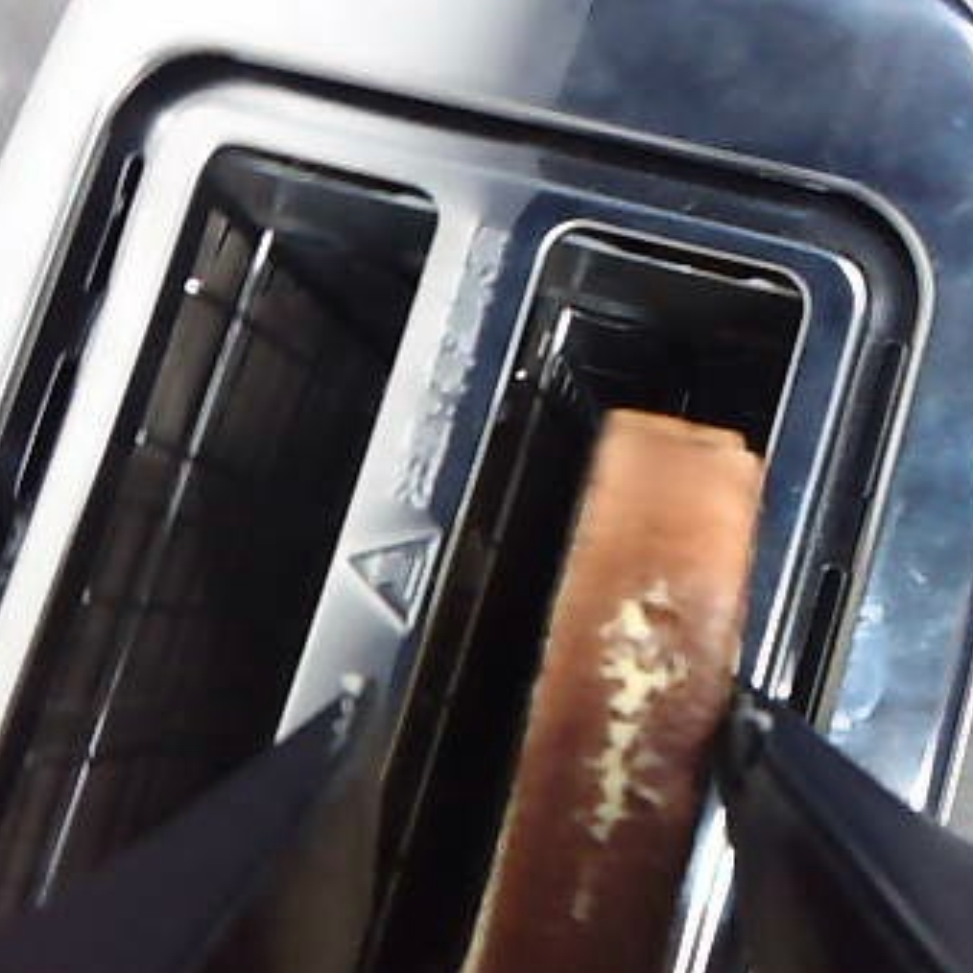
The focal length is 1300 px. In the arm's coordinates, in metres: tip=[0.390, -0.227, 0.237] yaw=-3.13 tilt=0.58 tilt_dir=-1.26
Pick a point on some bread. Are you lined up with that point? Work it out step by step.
Bread: pixel (617, 721)
Spot straight below the gripper: (550, 723)
Gap right in the image ≈ 0.008 m
Gap up in the image ≈ 0.000 m
Image right, in the arm's axes = (cos(yaw), sin(yaw)) = (cos(-3.13), sin(-3.13)) = (-1.000, -0.012)
Image up, in the arm's axes = (-sin(yaw), cos(yaw)) = (0.012, -1.000)
Move = gap right · image right + gap up · image up = 0.008 · (-1.000, -0.012) + 0.000 · (0.012, -1.000) = (-0.008, 0.000) m
Goal = tip + move = (0.390, -0.227) + (-0.008, 0.000) = (0.382, -0.227) m
Length of the move = √((-0.008)² + 0.000²) = 0.008 m
Lined up (within 0.02 m)? 0.008 < 0.02, so yes
